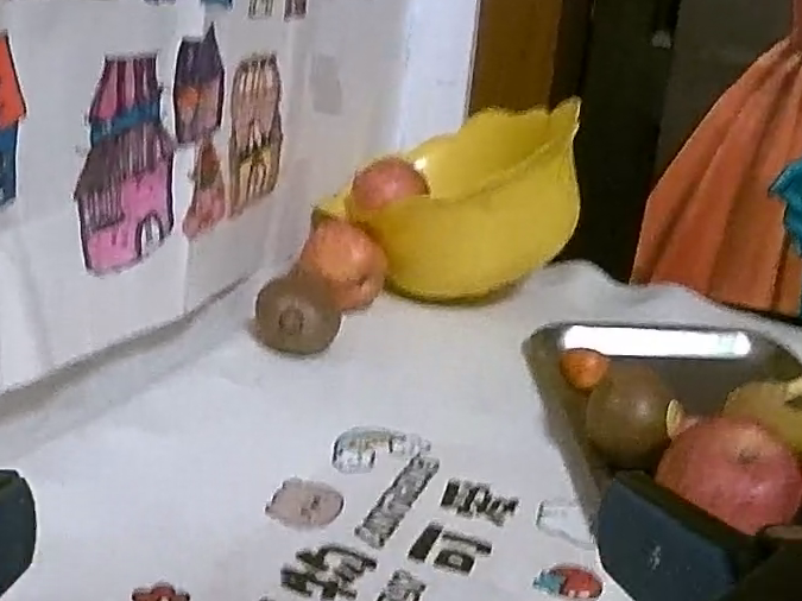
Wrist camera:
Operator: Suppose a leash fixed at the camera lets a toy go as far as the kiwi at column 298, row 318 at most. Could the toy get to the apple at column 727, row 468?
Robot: yes
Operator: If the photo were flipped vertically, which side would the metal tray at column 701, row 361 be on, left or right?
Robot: right
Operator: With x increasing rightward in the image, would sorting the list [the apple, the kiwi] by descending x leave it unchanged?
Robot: yes
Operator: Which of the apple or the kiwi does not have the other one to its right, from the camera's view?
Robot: the apple
